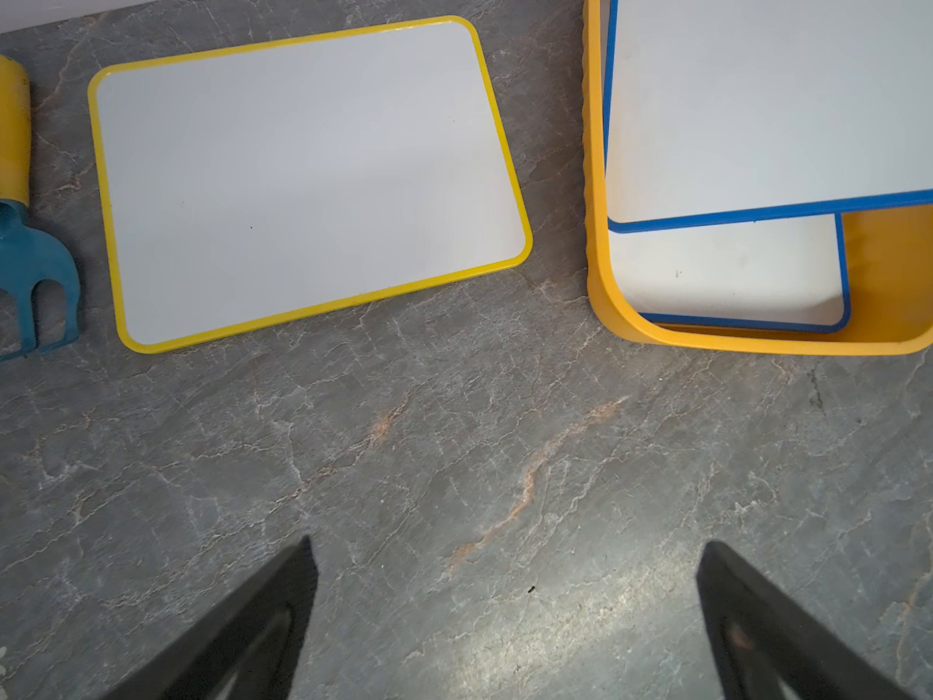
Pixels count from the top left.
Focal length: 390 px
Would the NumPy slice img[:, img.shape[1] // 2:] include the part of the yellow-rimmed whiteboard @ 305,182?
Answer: no
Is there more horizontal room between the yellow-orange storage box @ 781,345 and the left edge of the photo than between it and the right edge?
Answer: yes
